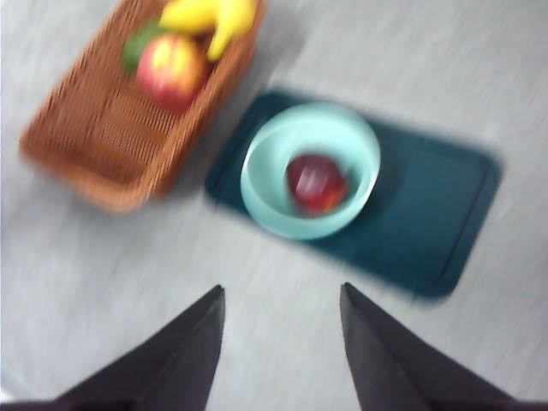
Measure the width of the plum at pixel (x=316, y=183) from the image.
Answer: 5 cm
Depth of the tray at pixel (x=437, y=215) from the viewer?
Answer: 35 cm
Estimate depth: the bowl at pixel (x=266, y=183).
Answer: 37 cm
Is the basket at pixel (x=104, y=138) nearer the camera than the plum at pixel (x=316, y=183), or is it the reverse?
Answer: The plum
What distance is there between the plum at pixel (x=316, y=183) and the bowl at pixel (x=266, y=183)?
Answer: 6 cm
